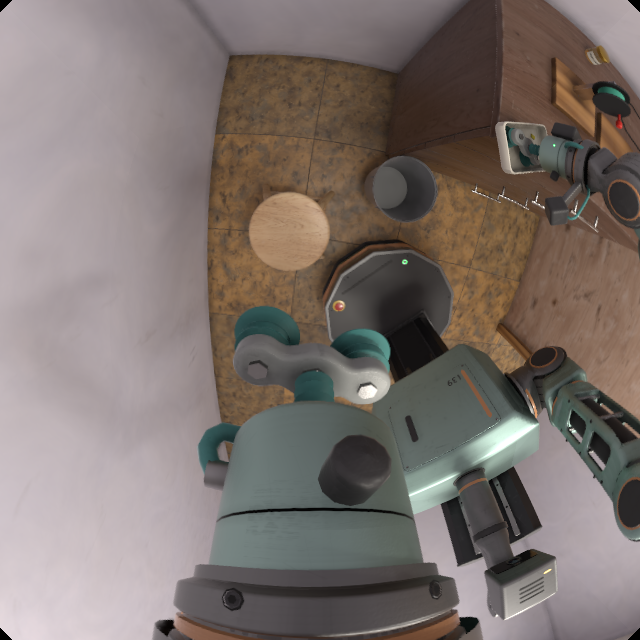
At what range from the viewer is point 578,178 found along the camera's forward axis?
0.534ft

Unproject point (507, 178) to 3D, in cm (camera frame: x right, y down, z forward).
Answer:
(55.5, -41.9, 57.7)

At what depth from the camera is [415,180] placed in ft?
3.067

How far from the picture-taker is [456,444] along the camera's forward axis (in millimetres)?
399

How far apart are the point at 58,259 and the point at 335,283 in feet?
2.864

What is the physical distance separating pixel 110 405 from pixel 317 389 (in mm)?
703

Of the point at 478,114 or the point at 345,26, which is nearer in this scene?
the point at 478,114

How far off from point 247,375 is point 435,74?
0.872 metres

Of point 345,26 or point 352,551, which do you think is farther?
point 345,26

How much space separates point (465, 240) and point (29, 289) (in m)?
1.550

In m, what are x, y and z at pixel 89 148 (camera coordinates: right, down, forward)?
(-0.452, -0.336, 0.305)

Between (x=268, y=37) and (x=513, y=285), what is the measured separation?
1726 mm

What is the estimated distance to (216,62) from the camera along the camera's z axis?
64.3 centimetres

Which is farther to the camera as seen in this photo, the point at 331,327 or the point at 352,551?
the point at 331,327

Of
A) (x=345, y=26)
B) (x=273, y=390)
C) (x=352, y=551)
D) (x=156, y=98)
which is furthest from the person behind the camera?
(x=273, y=390)

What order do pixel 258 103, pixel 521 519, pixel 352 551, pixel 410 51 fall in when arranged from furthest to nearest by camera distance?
1. pixel 258 103
2. pixel 410 51
3. pixel 521 519
4. pixel 352 551

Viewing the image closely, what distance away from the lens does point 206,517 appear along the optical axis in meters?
1.278

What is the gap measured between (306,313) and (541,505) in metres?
2.734

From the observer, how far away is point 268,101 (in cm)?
84.6

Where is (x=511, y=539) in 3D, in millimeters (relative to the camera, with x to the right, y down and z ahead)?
(385, 442, 307)

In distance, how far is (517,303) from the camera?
128.1 centimetres

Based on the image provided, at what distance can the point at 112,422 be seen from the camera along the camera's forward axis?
514mm

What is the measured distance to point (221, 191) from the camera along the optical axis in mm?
1032
